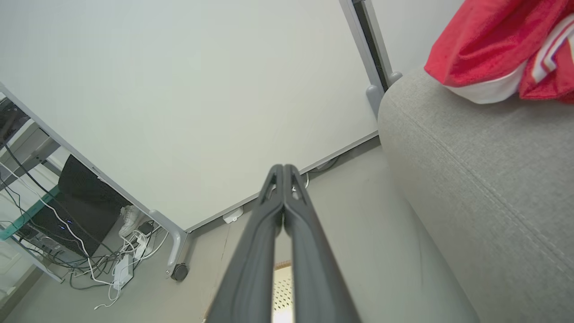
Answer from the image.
depth reading for point (506, 165) - 19.4 centimeters
point (66, 176) depth value - 130.8 centimeters
point (200, 231)/point (156, 72) closer to camera - Point (156, 72)
point (281, 53) depth (from camera) - 62.1 centimeters
distance from camera to point (286, 18) - 57.6 centimeters
point (236, 70) range from camera - 63.6 centimeters
point (200, 231) ↔ point (281, 53) distance - 87.3 centimeters
